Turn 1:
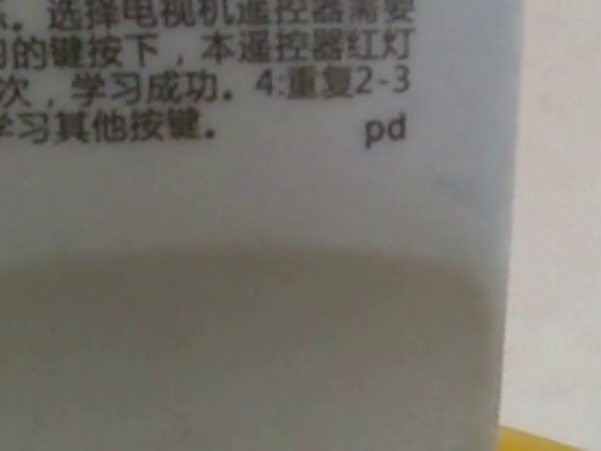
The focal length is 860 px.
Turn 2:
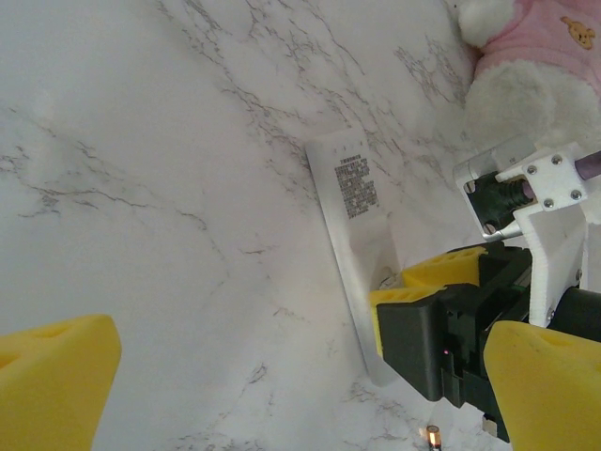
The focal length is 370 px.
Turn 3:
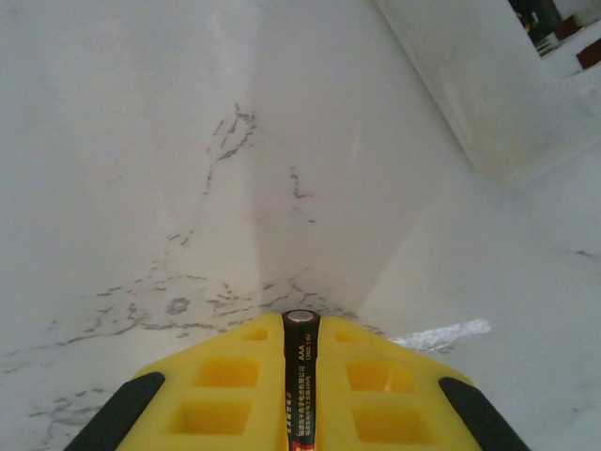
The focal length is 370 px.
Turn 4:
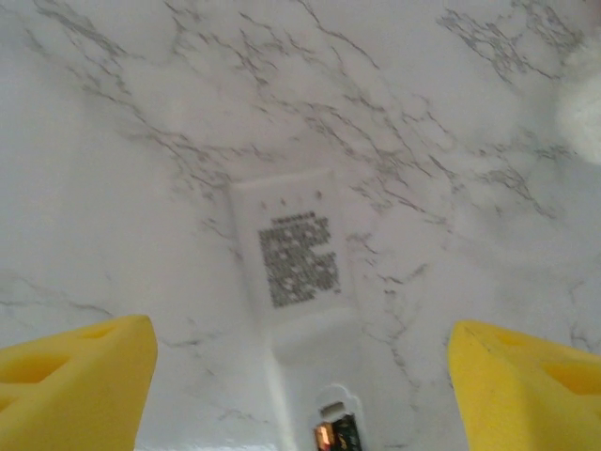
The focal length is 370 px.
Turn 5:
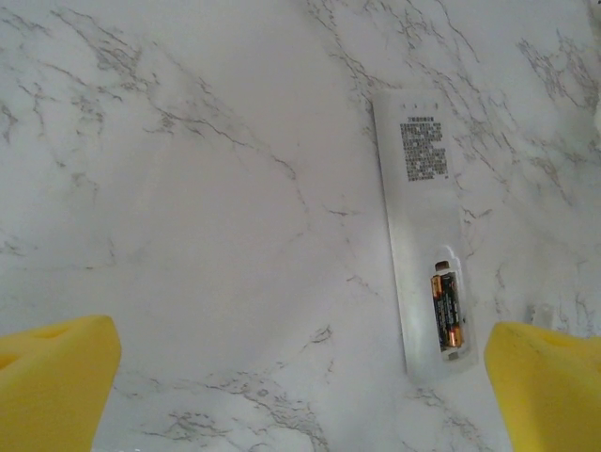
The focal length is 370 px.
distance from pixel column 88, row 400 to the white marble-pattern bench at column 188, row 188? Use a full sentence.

The Euclidean distance from pixel column 88, row 400 to the white marble-pattern bench at column 188, row 188 measures 11.4 centimetres.

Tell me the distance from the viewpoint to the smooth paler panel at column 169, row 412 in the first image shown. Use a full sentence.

The scene depth at the smooth paler panel at column 169, row 412 in the first image shown is 5.5 centimetres.

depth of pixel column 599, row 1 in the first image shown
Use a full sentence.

Along the camera's viewing axis, pixel column 599, row 1 in the first image shown is 73.2 centimetres out.

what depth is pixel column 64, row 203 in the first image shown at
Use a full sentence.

The scene depth at pixel column 64, row 203 in the first image shown is 5.2 centimetres.

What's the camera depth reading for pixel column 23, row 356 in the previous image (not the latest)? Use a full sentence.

The picture puts pixel column 23, row 356 in the previous image (not the latest) at a depth of 7.1 centimetres.

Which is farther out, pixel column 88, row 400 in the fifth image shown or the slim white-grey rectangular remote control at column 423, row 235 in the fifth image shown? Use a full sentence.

Checking pixel column 88, row 400 in the fifth image shown against the slim white-grey rectangular remote control at column 423, row 235 in the fifth image shown, the farther from the camera turns out to be the slim white-grey rectangular remote control at column 423, row 235 in the fifth image shown.

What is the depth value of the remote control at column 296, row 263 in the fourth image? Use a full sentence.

The distance from the camera to the remote control at column 296, row 263 in the fourth image is 16.2 centimetres.

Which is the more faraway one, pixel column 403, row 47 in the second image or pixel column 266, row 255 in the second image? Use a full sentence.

For pixel column 403, row 47 in the second image versus pixel column 266, row 255 in the second image, the deeper object is pixel column 403, row 47 in the second image.

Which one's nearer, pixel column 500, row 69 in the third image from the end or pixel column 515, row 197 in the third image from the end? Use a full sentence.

When pixel column 500, row 69 in the third image from the end and pixel column 515, row 197 in the third image from the end are compared by distance to the camera, the closer is pixel column 500, row 69 in the third image from the end.

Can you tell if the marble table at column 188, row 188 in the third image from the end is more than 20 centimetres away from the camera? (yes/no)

No.

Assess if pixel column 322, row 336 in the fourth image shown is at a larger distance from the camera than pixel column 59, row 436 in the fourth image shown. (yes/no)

Yes.

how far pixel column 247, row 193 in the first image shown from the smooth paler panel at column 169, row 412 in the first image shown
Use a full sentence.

From pixel column 247, row 193 in the first image shown to the smooth paler panel at column 169, row 412 in the first image shown it is 1.5 centimetres.

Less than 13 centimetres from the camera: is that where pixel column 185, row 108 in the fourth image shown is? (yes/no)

No.

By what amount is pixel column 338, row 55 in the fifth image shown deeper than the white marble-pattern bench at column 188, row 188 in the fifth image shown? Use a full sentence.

The depth offset of pixel column 338, row 55 in the fifth image shown relative to the white marble-pattern bench at column 188, row 188 in the fifth image shown is 3.8 centimetres.

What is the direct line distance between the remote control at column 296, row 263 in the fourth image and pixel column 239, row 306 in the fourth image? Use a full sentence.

Taking depth into account, the remote control at column 296, row 263 in the fourth image and pixel column 239, row 306 in the fourth image are 3.6 centimetres apart.

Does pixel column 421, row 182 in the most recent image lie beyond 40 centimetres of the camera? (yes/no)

No.

